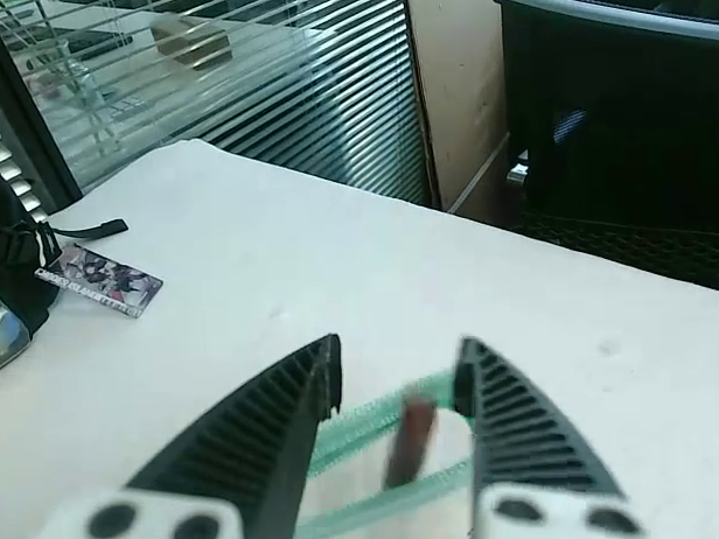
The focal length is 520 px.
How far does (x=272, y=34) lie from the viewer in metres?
0.85

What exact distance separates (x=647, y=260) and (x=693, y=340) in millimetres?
255

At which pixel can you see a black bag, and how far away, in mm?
(7, 256), 468 mm

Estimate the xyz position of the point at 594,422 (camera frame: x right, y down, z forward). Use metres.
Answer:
(0.166, 0.108, 0.369)

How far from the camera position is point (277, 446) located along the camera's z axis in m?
0.09

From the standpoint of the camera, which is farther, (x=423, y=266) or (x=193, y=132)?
(x=193, y=132)

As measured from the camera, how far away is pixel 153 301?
0.50 m

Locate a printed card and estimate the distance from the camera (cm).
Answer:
[100,280], 50.5 cm

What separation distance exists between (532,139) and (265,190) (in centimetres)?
34.7

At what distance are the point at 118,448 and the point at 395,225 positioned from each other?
32.1cm

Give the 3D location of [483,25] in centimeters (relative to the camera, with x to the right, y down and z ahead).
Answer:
(29.0, -57.0, 122.1)

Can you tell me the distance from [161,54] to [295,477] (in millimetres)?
747

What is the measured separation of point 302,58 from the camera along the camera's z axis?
910 mm

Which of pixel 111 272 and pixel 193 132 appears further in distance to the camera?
pixel 193 132

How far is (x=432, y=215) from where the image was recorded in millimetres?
559

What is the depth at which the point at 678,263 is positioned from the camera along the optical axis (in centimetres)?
62.2

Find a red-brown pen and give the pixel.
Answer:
(411,442)

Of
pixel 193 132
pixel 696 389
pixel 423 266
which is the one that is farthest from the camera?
pixel 193 132

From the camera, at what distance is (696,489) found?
0.33 metres

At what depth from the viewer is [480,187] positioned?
149.4 cm
